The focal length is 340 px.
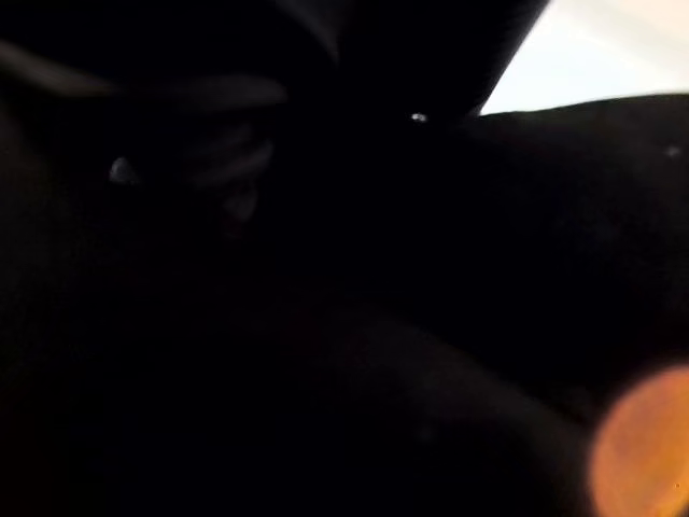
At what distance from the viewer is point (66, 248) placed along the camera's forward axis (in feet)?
0.39

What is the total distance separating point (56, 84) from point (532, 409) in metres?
0.22

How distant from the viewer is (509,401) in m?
0.12

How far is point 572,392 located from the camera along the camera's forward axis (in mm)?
119

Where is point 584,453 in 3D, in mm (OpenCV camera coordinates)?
(83, 58, 111)

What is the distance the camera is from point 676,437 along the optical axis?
11.5cm

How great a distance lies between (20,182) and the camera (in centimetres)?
12.3

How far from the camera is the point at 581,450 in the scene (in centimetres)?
11.1

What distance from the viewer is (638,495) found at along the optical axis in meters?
0.11

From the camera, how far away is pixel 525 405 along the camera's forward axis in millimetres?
116

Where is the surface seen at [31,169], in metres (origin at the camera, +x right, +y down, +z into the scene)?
(-0.110, -0.039, 0.126)

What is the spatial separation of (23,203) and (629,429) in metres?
0.23

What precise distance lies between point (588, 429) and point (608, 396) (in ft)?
0.05

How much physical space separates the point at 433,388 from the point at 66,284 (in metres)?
0.13

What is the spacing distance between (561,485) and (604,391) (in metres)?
0.04

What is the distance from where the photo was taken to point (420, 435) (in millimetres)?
104

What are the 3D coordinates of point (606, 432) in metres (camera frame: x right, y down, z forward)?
(0.094, 0.053, 0.115)

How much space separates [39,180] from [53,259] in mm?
34
